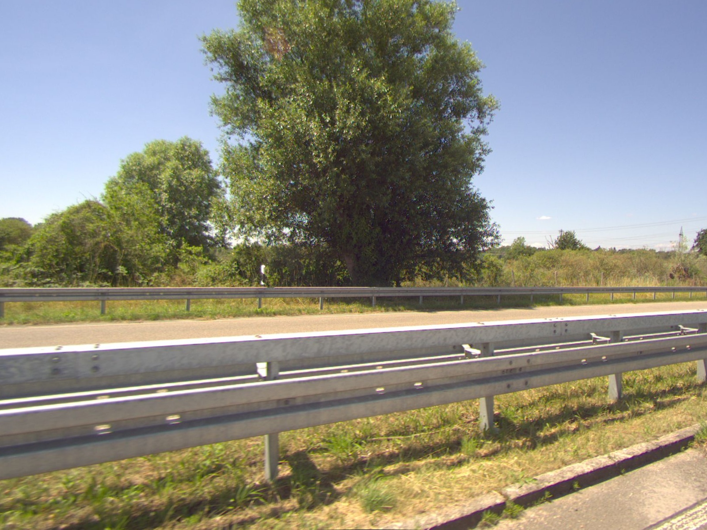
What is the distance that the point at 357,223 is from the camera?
17.9 meters

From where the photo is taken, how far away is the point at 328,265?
18863mm

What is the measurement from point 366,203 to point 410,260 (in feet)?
10.2

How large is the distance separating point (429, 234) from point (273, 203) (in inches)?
258

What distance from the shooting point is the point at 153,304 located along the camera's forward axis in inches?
494

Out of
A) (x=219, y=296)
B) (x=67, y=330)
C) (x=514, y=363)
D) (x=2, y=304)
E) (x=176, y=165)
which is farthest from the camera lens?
(x=176, y=165)

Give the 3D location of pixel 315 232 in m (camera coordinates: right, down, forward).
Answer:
(-1.48, -1.25, 17.38)

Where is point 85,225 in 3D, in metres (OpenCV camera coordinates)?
(-9.14, -1.31, 15.34)

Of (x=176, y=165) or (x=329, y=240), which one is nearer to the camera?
(x=329, y=240)

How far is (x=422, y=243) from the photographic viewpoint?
1950cm

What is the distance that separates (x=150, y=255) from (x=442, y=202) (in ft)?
38.5

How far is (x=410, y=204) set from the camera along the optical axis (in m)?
18.5

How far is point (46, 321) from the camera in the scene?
1024 cm

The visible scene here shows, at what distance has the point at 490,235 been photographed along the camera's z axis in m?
21.2

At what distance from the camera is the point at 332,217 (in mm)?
15276

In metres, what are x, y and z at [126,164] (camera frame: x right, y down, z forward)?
(-15.28, -6.48, 30.18)

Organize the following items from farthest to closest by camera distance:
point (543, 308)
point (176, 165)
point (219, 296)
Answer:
point (176, 165)
point (543, 308)
point (219, 296)

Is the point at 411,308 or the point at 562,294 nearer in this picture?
the point at 411,308

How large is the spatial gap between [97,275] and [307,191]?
8217mm

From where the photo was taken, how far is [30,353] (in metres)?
7.04

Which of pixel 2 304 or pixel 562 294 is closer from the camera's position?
pixel 2 304

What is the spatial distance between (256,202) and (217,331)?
7877 millimetres

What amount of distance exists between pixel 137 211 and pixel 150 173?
13786 mm
